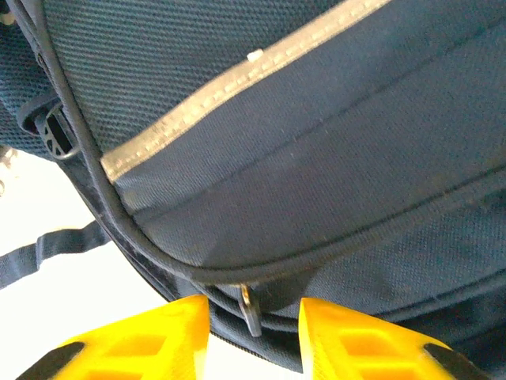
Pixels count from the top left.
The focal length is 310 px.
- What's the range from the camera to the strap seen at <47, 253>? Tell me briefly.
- The camera is 0.235 m from the strap seen at <47, 253>.
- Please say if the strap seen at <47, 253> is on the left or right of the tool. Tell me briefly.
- Left, as far as I can tell.
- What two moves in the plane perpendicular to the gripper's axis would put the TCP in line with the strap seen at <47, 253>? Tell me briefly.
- The gripper should go 0.159 m left and 0.069 m down.
